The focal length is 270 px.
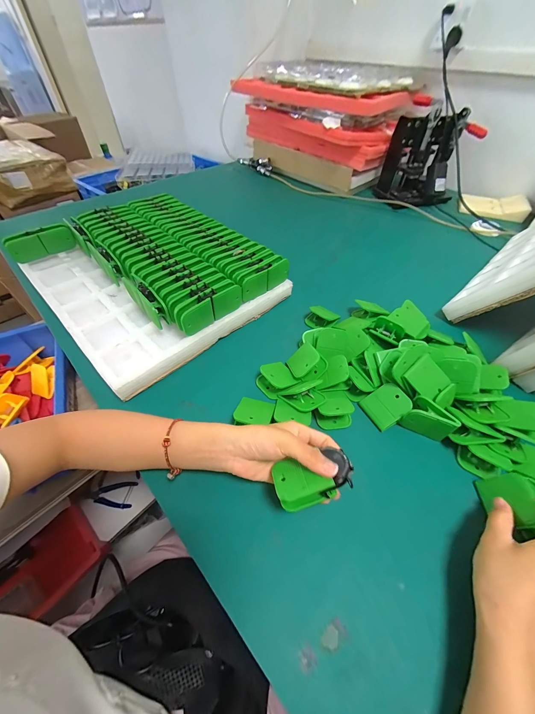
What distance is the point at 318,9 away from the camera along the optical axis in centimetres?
89.0

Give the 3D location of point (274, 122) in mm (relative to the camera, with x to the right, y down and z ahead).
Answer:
(24, -764, 872)

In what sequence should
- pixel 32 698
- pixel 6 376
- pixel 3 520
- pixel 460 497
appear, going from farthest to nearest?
1. pixel 6 376
2. pixel 3 520
3. pixel 460 497
4. pixel 32 698

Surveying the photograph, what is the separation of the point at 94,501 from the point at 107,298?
48.1 cm

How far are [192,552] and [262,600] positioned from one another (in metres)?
0.080

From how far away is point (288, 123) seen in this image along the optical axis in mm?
841

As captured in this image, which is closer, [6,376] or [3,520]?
[3,520]

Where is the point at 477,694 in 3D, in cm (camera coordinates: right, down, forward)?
(15.2, 24.4, 19.4)

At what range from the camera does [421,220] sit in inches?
29.86

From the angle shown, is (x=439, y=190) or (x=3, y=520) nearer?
(x=3, y=520)

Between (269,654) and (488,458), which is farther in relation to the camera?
(488,458)

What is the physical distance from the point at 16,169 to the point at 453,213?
1745mm

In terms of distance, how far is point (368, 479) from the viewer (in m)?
0.329

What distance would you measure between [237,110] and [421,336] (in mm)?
1000

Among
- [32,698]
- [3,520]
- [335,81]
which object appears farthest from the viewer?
[335,81]

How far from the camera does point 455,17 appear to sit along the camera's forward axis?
0.691m

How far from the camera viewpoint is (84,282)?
49.5cm

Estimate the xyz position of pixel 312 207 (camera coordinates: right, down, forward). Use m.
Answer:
(0.147, -0.486, 0.872)

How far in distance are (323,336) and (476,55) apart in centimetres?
99.1

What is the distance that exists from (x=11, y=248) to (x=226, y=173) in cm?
72.3

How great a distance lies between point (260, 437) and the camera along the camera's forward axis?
0.887 ft

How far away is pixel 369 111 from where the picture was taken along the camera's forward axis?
2.372 ft

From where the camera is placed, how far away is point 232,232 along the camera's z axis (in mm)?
528
